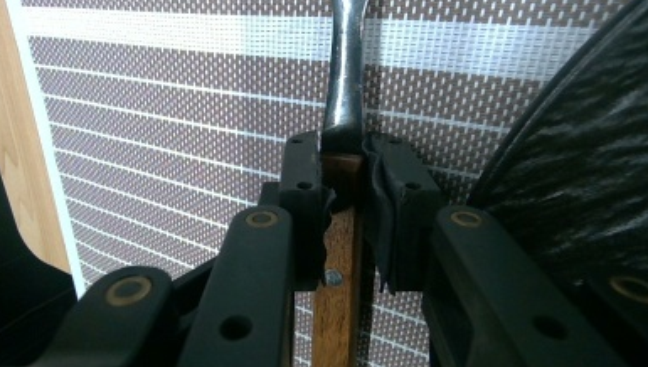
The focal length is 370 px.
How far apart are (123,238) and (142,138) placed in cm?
5.8

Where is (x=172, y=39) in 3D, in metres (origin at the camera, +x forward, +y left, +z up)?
(0.122, 0.052, 0.049)

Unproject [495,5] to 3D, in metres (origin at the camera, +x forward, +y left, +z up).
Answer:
(0.081, -0.038, 0.040)

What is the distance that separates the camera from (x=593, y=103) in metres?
0.06

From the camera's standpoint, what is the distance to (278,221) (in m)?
0.07

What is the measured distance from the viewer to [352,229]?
0.10m

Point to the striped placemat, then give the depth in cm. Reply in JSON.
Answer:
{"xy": [170, 120], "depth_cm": 13.5}

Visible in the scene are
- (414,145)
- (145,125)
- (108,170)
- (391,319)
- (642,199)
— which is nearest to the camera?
(642,199)

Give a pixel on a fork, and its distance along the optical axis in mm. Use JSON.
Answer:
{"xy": [342, 255], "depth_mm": 103}

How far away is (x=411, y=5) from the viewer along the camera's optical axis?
3.47 inches

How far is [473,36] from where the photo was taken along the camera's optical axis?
0.09 meters

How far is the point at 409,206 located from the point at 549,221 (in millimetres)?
28

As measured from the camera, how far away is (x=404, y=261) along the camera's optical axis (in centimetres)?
8.0

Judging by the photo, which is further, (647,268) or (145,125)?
(145,125)

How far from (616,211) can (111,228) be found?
193mm

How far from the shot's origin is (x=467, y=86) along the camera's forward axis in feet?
0.29

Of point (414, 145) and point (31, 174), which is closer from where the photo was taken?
point (414, 145)

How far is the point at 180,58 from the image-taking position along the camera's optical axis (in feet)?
0.41

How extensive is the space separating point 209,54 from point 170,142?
0.131ft
